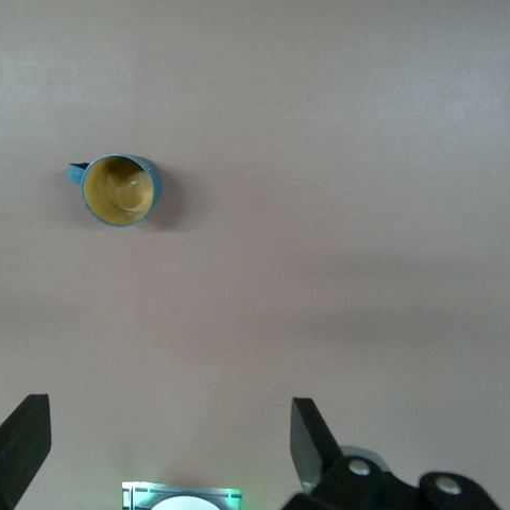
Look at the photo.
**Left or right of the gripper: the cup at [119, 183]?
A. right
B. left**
B. left

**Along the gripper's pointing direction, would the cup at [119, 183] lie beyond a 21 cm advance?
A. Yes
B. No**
A. Yes

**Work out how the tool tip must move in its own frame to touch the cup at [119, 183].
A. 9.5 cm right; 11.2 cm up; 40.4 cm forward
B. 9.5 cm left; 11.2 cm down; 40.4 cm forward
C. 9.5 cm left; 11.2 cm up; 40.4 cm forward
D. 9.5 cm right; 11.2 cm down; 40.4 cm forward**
C. 9.5 cm left; 11.2 cm up; 40.4 cm forward

